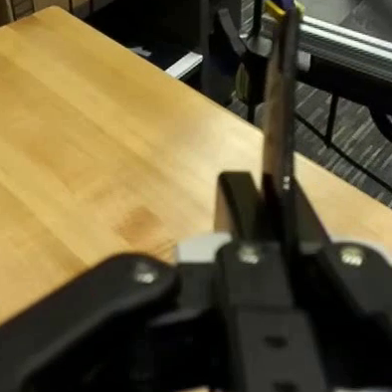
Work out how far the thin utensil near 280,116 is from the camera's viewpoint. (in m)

Approximately 0.158 meters.

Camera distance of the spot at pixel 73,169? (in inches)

Approximately 18.0 inches.

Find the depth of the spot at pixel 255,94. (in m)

Approximately 0.823 meters.

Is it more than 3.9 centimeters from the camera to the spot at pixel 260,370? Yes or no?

Yes.

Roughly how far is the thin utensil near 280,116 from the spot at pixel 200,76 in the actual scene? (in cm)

Approximately 141.6 centimeters.

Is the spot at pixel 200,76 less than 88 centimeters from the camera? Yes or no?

No.

